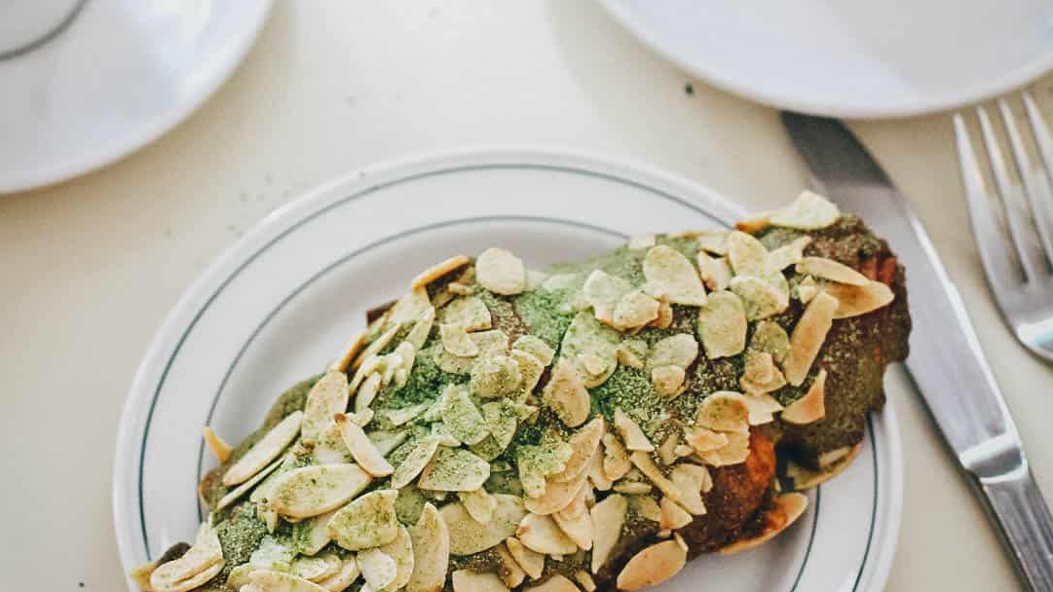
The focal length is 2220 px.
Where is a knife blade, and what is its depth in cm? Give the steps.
Location: (928, 286)
Endpoints: (808, 115), (1008, 468)
Apparent span = sqrt((1008 - 808)^2 + (468 - 115)^2) = 406 px
True span: about 8.2 cm
Distance = focal length * true span / apparent span = 2220 * 8.2 / 406 = 44.8 cm
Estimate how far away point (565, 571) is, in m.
0.395
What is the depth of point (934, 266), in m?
0.454
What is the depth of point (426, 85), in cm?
49.5
